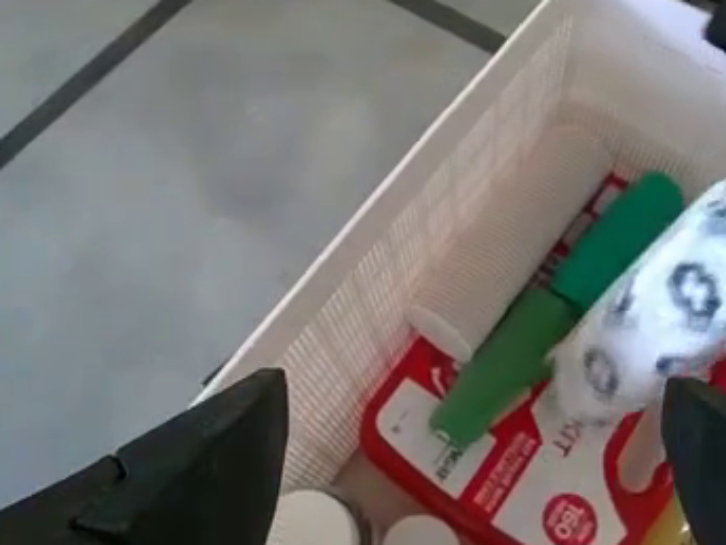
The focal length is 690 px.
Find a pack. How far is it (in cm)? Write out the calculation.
Pixel: (670, 307)
Edge pixels: (637, 257), (725, 354)
Size in the image = sqrt((725 - 637)**2 + (354 - 257)**2) = 131 px
Actual size ~ 5.5 cm
Depth = focal length * actual size / size in the image = 690 * 5.5 / 131 = 29.0 cm
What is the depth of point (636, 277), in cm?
30.2
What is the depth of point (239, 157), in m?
1.62
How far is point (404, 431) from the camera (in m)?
0.39
